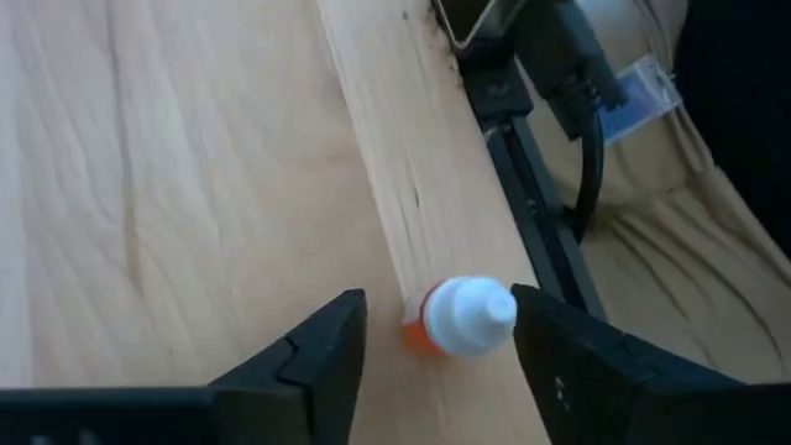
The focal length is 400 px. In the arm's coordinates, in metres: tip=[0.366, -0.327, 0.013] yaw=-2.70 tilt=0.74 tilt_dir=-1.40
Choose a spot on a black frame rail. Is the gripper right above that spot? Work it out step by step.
Black frame rail: at (544, 235)
Going straight down, the gripper lands at: (435, 298)
Offset right in the picture: about 0.042 m
Offset up in the picture: about 0.025 m
Picture right, in the arm's axes = (cos(yaw), sin(yaw)) = (cos(-2.70), sin(-2.70)) = (-0.904, -0.427)
Picture up, in the arm's axes = (-sin(yaw), cos(yaw)) = (0.427, -0.904)
Move = offset right * picture right + offset up * picture up = 0.042 * (-0.904, -0.427) + 0.025 * (0.427, -0.904) = (-0.027, -0.041) m
Goal = tip + move = (0.366, -0.327) + (-0.027, -0.041) = (0.339, -0.368) m
Length of the move = sqrt((-0.027)^2 + (-0.041)^2) = 0.049 m
Lined up (within 0.02 m)? 0.049 >= 0.02, so no
